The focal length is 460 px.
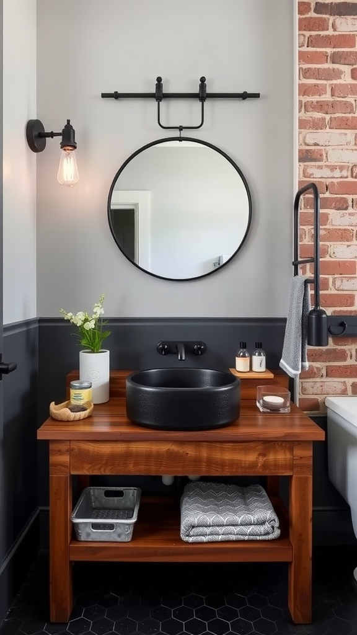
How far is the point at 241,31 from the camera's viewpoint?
2105 mm

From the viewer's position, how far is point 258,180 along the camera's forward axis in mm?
2133

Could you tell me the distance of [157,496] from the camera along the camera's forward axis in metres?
2.12

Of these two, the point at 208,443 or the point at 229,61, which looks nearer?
the point at 208,443

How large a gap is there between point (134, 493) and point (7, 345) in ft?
2.65

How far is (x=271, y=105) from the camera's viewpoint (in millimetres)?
2121

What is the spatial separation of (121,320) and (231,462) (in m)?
0.84

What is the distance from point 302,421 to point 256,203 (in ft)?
3.29

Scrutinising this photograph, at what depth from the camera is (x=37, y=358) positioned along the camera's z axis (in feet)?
7.01

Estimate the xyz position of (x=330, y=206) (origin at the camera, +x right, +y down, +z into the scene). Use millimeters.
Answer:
(683, -497, 2082)

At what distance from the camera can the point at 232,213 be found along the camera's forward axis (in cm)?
211

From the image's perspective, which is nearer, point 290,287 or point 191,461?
point 191,461

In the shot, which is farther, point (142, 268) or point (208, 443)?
point (142, 268)

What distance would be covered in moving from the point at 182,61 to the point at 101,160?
1.91 ft

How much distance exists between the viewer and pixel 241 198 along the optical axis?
211cm

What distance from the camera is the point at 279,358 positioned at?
7.07ft

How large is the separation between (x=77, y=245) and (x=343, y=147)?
127cm

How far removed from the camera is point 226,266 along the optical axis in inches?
84.1

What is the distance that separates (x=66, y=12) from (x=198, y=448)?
1980 millimetres

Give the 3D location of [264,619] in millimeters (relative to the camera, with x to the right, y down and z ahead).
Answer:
(306, 1075, 1652)

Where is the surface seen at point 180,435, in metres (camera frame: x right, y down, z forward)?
(0.01, 0.41, 1.59)
